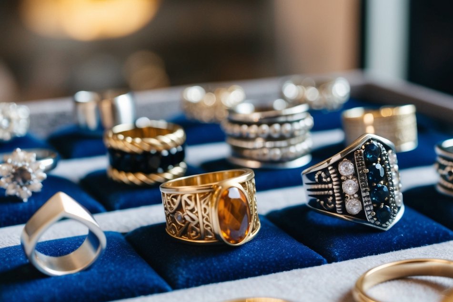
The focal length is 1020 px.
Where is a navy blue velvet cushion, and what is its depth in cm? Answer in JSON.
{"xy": [220, 255], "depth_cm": 22.2}
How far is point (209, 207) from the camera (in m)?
0.22
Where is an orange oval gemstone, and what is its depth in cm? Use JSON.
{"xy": [233, 215], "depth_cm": 22.1}
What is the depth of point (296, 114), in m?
0.28
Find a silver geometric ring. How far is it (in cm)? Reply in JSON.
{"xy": [358, 184], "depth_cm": 23.1}
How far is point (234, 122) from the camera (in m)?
0.28
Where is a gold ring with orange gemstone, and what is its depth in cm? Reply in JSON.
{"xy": [212, 207], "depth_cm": 22.1}
